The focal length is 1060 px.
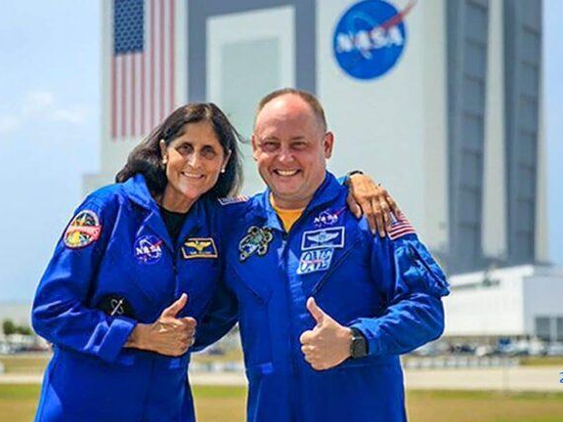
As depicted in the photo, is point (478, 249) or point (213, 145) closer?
point (213, 145)

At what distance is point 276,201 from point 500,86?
254 ft

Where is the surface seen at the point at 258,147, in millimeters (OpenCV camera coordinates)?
(-93, -255, 4292)

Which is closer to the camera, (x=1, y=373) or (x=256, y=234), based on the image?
(x=256, y=234)

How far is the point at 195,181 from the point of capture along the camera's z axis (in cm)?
442

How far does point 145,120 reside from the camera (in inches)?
3054

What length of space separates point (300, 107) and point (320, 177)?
0.33 m

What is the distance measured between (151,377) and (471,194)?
74.1 m

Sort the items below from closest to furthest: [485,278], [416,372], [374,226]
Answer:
1. [374,226]
2. [416,372]
3. [485,278]

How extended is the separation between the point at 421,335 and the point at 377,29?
74.1 metres

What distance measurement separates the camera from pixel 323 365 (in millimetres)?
3930

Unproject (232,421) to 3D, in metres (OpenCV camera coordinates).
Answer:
(-0.91, 3.88, 19.49)

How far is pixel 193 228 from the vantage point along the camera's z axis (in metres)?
4.45

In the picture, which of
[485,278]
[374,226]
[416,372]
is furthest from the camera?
[485,278]

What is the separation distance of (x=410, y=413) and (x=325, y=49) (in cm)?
5932

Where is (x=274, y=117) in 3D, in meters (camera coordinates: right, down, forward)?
(-0.03, -0.37, 4.19)

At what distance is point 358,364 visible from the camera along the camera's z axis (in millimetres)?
4156

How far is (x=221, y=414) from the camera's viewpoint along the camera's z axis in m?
21.0

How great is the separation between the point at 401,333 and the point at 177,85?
7551cm

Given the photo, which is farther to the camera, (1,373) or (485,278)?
(485,278)

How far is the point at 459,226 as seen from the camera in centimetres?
7585

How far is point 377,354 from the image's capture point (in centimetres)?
399

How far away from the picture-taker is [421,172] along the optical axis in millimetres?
75751
